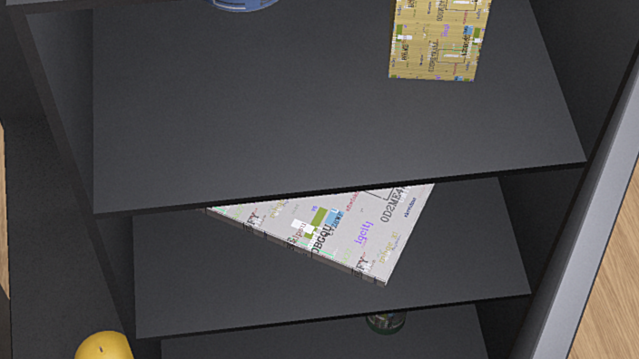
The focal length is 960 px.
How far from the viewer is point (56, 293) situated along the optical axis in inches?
44.12

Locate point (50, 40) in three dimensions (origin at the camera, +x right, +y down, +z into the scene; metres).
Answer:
(-0.164, -0.085, 0.580)

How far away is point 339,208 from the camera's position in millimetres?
919

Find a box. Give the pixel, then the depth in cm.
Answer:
[438,25], 70.3 cm

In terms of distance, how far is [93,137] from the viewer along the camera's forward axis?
0.718 meters

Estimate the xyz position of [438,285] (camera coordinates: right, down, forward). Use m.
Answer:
(0.110, 0.097, 0.888)

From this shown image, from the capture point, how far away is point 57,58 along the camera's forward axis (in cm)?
59.9

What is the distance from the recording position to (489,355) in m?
1.066

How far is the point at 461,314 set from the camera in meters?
1.104

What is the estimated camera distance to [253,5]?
2.568ft

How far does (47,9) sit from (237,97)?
0.804ft

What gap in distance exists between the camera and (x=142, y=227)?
91.9cm

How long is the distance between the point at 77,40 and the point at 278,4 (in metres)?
0.182
